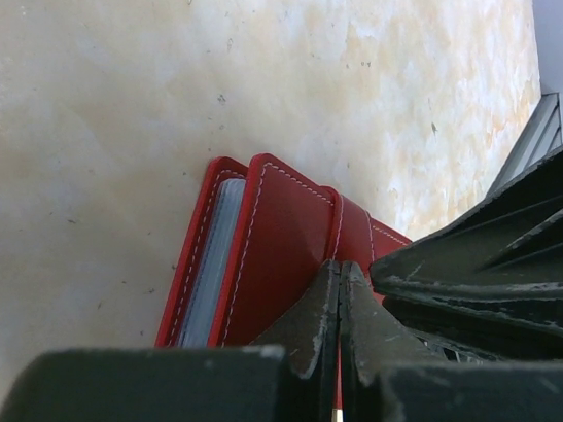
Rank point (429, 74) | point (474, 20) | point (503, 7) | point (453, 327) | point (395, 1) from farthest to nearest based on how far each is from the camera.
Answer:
point (503, 7), point (474, 20), point (429, 74), point (395, 1), point (453, 327)

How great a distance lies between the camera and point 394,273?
130 mm

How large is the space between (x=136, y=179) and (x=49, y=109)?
0.026 metres

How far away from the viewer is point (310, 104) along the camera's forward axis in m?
0.174

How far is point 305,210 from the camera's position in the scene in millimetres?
139

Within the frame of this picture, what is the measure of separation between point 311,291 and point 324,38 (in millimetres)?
112

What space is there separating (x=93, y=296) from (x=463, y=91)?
0.266 m

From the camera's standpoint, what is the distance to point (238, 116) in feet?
0.486

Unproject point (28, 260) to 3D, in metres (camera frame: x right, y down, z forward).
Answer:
(-0.055, 0.011, 0.105)

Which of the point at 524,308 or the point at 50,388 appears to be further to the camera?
the point at 524,308

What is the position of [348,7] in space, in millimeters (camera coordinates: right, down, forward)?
(29, -88, 190)

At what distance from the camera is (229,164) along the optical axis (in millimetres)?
142

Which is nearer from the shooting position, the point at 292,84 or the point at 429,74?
the point at 292,84

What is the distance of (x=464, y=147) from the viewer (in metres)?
0.294

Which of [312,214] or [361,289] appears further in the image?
[312,214]

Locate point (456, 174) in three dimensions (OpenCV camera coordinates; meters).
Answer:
(0.117, -0.025, 0.285)

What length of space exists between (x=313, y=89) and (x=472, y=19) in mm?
196

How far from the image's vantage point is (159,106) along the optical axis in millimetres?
128

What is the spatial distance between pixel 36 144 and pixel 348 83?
126 millimetres

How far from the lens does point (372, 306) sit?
10.1cm

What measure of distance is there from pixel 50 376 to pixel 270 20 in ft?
0.478

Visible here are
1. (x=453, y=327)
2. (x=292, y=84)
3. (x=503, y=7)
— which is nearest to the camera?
(x=453, y=327)

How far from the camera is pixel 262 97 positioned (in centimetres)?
15.6
